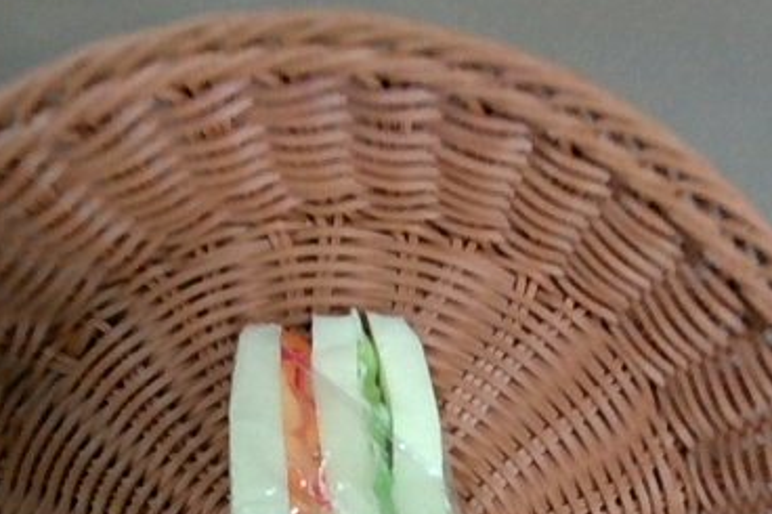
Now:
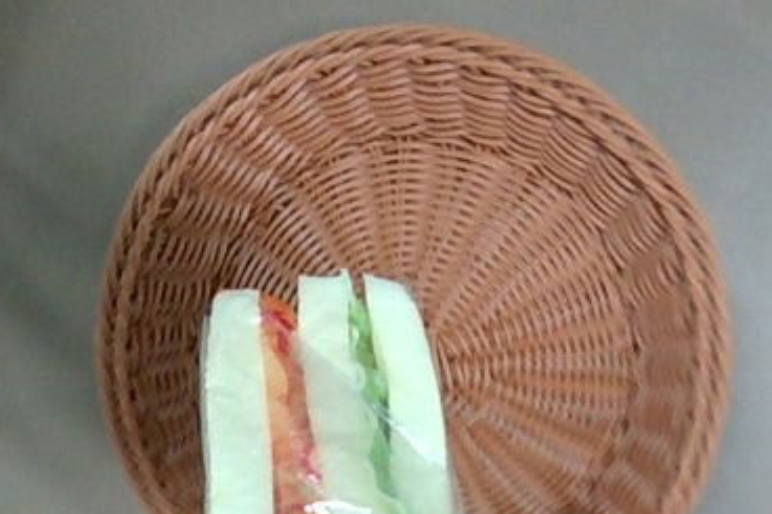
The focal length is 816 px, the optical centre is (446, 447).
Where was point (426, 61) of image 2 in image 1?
[385, 84]
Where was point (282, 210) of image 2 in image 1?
[107, 332]
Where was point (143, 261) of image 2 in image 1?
out of view
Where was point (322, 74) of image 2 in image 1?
[183, 94]
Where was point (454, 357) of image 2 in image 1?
out of view
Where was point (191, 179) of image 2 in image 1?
out of view
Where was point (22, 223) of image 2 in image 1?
out of view
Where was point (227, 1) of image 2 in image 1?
out of view
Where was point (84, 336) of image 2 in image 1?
out of view
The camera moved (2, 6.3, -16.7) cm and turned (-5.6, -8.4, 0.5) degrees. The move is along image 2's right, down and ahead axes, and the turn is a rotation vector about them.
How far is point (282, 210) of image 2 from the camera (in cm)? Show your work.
Same point in image 1: (107, 332)
Lens distortion: small
Corrected for the turn = (107, 332) rotated by (5.6, 8.4, -0.5) degrees = (234, 259)
Disparity in y = 259 − 210 = 49 px
Pixels from centre = 259 − 447 = -188 px
Depth = (focal length × move down − pixels from centre × move ahead) ÷ disparity = (816 × 6.3 − (-188) × (-16.7)) ÷ 49 = (5140.8 − 3139.6) ÷ 49 = 2001.2 ÷ 49 = 40.8 cm
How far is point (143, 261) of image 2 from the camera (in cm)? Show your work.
Same point in image 1: out of view, so can't triangulate
Depth by eye ≈ 38.0 cm
